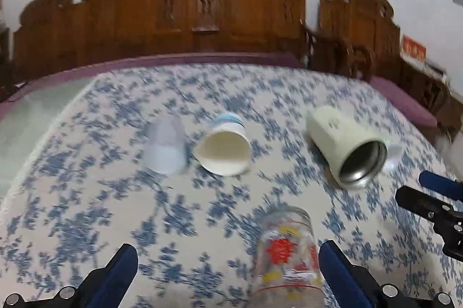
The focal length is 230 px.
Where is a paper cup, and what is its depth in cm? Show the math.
Position in the image: (224, 149)
Endpoints: (207, 131), (249, 163)
Size in pixels = sqrt((249 - 207)^2 + (163 - 131)^2) = 53 px
True size: about 7.1 cm
Depth = focal length * true size / size in pixels = 230 * 7.1 / 53 = 30.8 cm
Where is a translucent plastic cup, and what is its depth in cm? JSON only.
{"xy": [165, 146], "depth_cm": 28.5}
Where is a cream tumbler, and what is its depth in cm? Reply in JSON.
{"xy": [348, 148], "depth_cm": 26.1}
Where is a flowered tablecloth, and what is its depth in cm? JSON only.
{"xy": [82, 225], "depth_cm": 24.0}
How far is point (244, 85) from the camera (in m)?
0.547
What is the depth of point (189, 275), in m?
0.214
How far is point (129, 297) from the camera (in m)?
0.189
